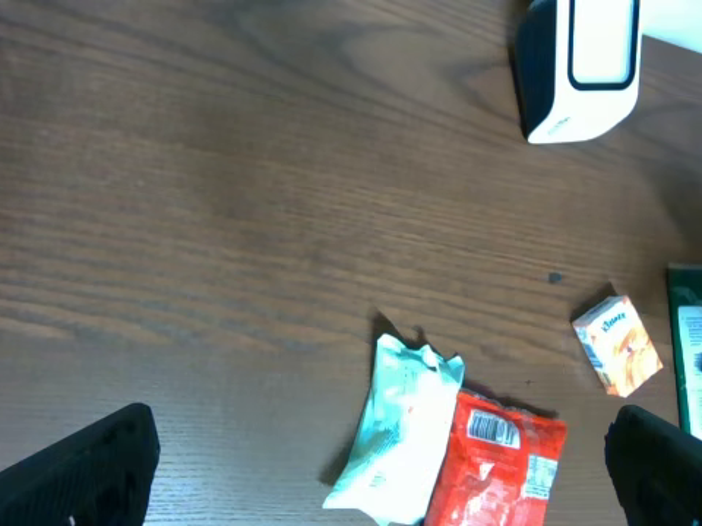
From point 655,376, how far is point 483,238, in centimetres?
About 22.4 centimetres.
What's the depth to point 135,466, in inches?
3.6 inches, roughly.
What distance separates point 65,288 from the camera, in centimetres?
About 32.3 centimetres.
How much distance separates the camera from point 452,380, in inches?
Estimated at 14.2 inches.
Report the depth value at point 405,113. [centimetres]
About 40.4 centimetres from the camera.
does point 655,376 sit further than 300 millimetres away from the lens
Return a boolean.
True
